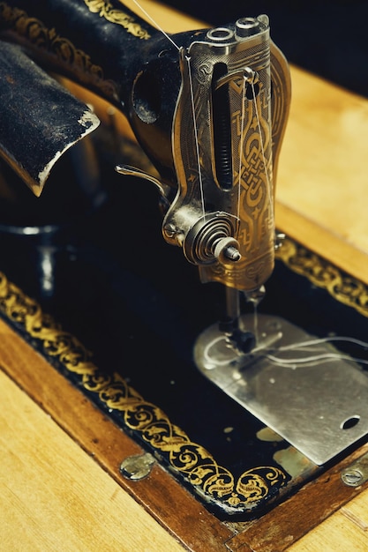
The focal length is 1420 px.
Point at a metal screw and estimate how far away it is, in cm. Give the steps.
Pixel: (137, 466)
Edge pixels: (120, 472), (154, 459)
Span in pixels = √((154 − 120)² + (472 − 459)²) = 36 px
Real span ≈ 1.4 cm
Distance = focal length × real span ÷ span in pixels = 1420 × 1.4 ÷ 36 = 55.2 cm
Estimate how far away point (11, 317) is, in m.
0.62
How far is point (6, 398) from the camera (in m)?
0.58
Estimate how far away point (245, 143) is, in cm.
50.9
